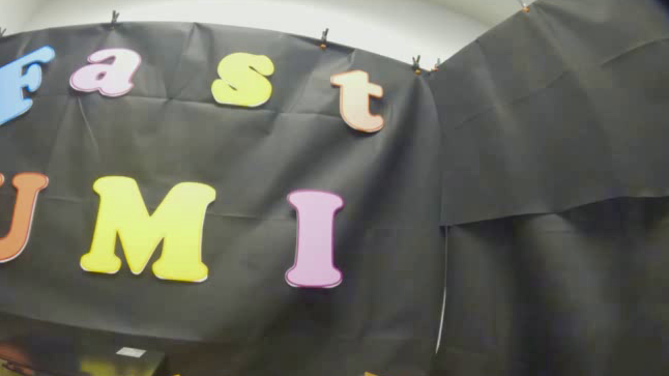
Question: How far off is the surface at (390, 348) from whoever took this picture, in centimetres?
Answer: It's 92.5 cm away.

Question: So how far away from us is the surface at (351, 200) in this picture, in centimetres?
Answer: 103.6 cm or so.

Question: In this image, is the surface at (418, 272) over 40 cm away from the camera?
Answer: Yes.

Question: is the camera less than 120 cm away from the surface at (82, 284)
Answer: Yes.

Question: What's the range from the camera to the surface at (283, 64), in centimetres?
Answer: Maybe 117.7 cm.

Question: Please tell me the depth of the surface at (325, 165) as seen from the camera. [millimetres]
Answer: I'd say 1072 mm.

